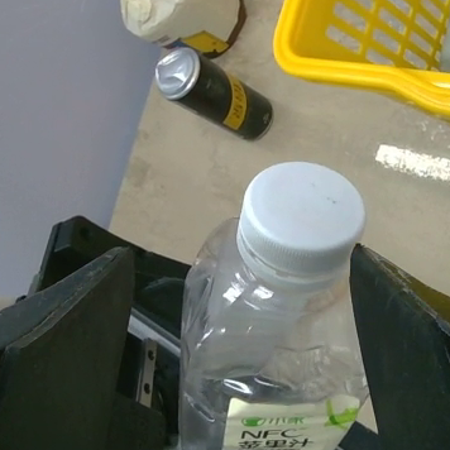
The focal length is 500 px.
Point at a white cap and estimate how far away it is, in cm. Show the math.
Location: (302, 219)
Edges: (242, 213), (361, 237)
Size in the image = √((361 - 242)² + (237 - 213)²) = 121 px
Actual size ≈ 3.9 cm
Distance from the camera = focal length · actual size / size in the image = 500 · 3.9 / 121 = 16.1 cm
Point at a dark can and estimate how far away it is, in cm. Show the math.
Location: (190, 80)
Edges: (201, 115), (226, 73)
Size in the image = √((226 - 201)² + (115 - 73)²) = 49 px
Actual size ≈ 5.1 cm
Distance from the camera = focal length · actual size / size in the image = 500 · 5.1 / 49 = 52.0 cm
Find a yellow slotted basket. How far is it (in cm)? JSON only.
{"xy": [344, 8], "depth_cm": 32.8}
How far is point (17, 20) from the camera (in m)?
0.606
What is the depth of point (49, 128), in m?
0.673
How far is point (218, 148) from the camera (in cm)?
64.7
